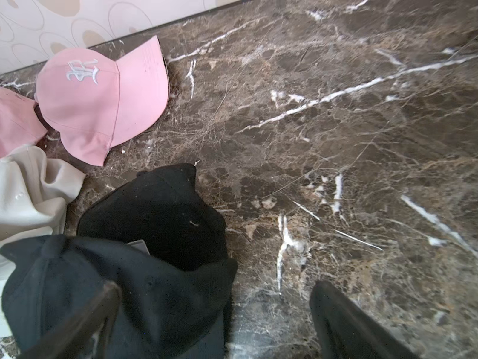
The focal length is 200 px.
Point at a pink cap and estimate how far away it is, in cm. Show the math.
Pixel: (99, 99)
Edges: (42, 113), (168, 95)
Size in pixels = √((168 - 42)² + (113 - 95)²) = 127 px
Real size ≈ 18.1 cm
Depth = focal length × real size / size in pixels = 200 × 18.1 / 127 = 28.5 cm
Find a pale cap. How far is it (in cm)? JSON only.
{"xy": [24, 185], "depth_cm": 26.9}
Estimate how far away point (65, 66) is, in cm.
28.8
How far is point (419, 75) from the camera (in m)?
0.216
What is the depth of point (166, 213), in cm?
19.0
